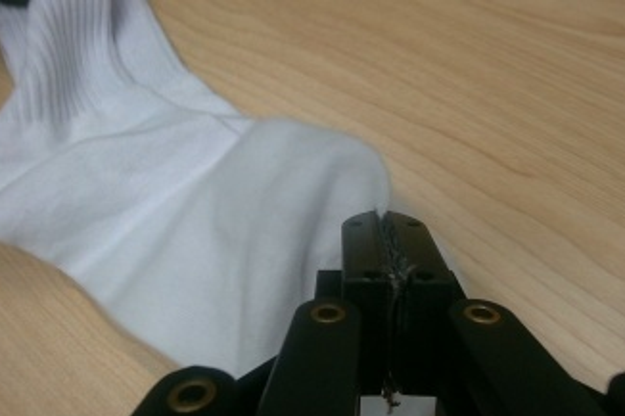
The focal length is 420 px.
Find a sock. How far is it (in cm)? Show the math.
Location: (185, 209)
Edges: (76, 281), (201, 82)
Span in pixels = √((201 - 76)² + (281 - 82)²) = 235 px
True span ≈ 9.6 cm
Distance = focal length · true span / span in pixels = 420 · 9.6 / 235 = 17.2 cm
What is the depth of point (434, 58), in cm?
19.0
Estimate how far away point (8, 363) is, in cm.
14.5
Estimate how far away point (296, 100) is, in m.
0.184
